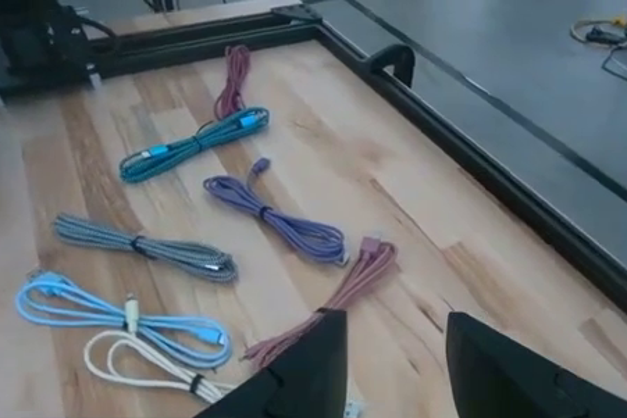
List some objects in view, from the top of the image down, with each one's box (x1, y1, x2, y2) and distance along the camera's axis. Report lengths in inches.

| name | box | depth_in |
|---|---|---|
| pink cable | [214, 46, 250, 119] | 21.2 |
| teal cable | [120, 107, 270, 183] | 17.5 |
| purple cable | [203, 158, 348, 265] | 15.3 |
| gray braided cable | [53, 214, 236, 283] | 14.5 |
| pink cable | [243, 237, 398, 369] | 15.1 |
| light blue cable | [15, 272, 231, 369] | 13.4 |

